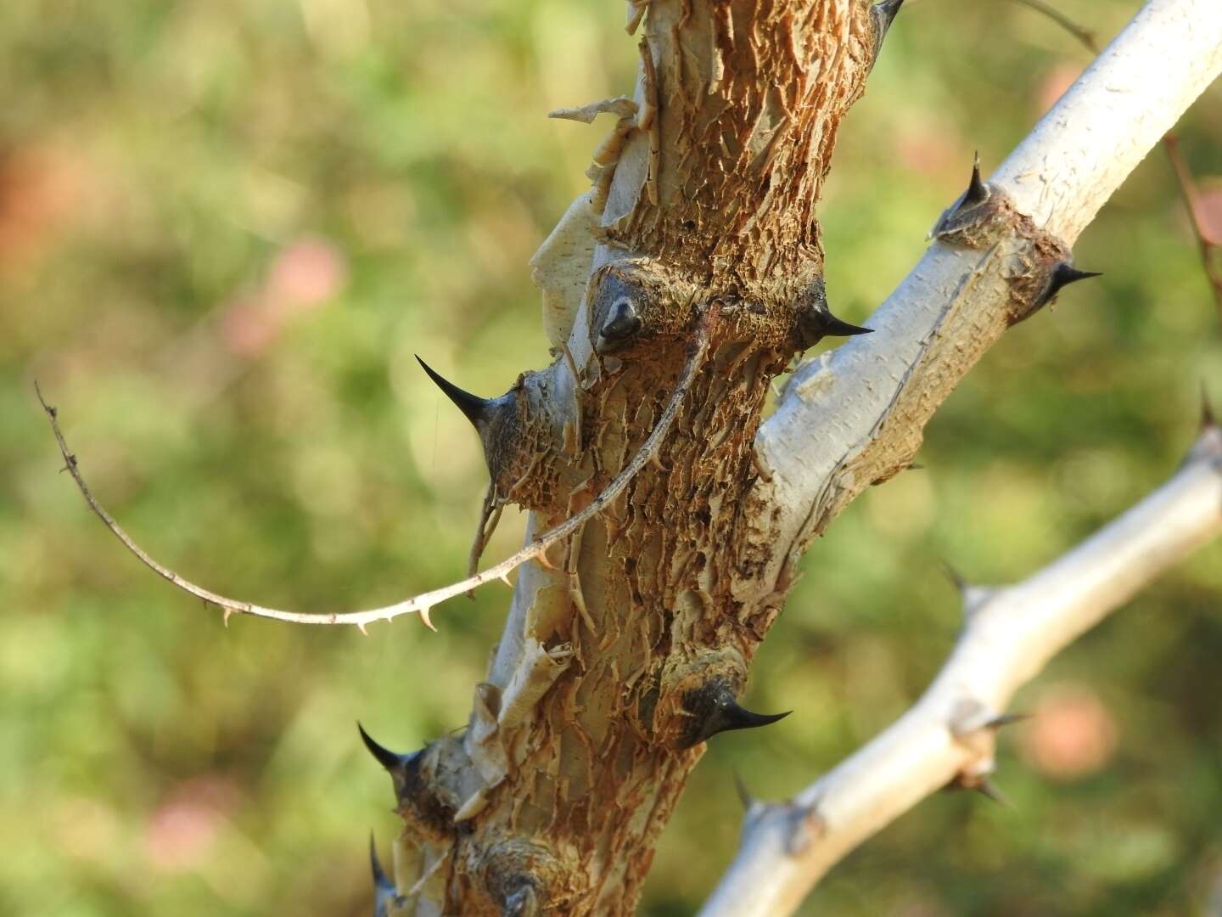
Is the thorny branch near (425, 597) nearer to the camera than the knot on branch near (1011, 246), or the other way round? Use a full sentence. Of the knot on branch near (1011, 246) and the thorny branch near (425, 597), the one in front from the camera's view is the thorny branch.
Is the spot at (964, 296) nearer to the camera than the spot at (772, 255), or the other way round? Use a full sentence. Of the spot at (772, 255) and the spot at (964, 296), the one in front from the camera's view is the spot at (772, 255).
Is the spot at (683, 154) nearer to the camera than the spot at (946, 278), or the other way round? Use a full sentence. Of the spot at (946, 278) and the spot at (683, 154), the one in front from the camera's view is the spot at (683, 154).
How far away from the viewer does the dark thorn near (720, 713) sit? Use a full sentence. The dark thorn near (720, 713) is at a depth of 30.3 centimetres.
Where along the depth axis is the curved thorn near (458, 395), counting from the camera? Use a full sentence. Looking through the camera, the curved thorn near (458, 395) is about 30.0 centimetres away.
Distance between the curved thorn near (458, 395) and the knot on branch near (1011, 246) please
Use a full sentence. The 3D distance between the curved thorn near (458, 395) and the knot on branch near (1011, 246) comes to 9.9 centimetres.
